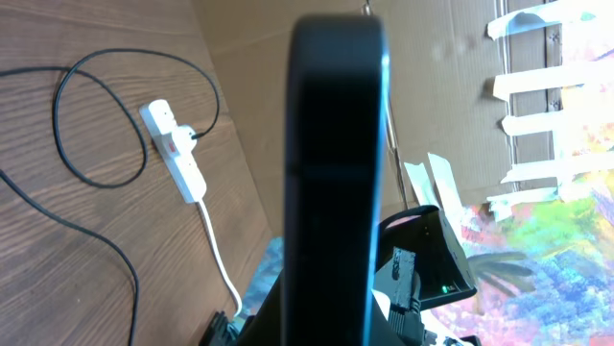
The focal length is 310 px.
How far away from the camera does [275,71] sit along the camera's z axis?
33.99 inches

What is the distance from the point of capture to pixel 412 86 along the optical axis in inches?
32.41

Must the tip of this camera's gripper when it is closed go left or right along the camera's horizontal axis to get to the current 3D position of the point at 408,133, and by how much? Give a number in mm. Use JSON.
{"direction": "right", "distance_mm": 280}

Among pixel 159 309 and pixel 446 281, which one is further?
pixel 159 309

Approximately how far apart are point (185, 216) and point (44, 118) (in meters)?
0.291

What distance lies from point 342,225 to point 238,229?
80.5cm

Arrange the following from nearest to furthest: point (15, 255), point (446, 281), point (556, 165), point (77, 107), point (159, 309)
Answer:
point (446, 281) → point (15, 255) → point (77, 107) → point (159, 309) → point (556, 165)

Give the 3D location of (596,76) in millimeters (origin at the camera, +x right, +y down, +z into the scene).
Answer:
(707, -238, 756)

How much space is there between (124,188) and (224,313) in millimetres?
334

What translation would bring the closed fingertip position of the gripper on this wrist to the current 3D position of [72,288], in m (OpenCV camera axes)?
(-0.288, 0.108, 0.284)

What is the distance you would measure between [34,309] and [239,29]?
74.6 centimetres

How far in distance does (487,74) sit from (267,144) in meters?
0.623

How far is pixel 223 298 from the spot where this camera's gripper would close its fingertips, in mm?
665

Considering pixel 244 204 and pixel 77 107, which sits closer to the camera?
pixel 77 107

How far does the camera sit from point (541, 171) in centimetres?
86.0

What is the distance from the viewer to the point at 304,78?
45mm

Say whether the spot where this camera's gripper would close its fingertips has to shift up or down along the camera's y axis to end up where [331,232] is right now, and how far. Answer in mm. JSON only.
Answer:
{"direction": "up", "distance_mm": 24}

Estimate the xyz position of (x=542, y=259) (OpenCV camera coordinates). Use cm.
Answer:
(73.2, 26.9, 96.2)

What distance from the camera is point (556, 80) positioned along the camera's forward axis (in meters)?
0.771

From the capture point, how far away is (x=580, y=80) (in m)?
0.764

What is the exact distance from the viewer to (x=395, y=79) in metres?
0.821

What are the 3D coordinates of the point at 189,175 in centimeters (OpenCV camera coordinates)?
(-23.5, 0.4, 61.8)

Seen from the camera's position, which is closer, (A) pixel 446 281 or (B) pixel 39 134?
(A) pixel 446 281

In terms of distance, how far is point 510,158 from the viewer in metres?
0.857

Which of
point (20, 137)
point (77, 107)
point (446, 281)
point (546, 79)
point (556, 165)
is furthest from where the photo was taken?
point (556, 165)

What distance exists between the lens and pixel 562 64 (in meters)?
0.757

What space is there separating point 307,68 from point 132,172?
21.51 inches
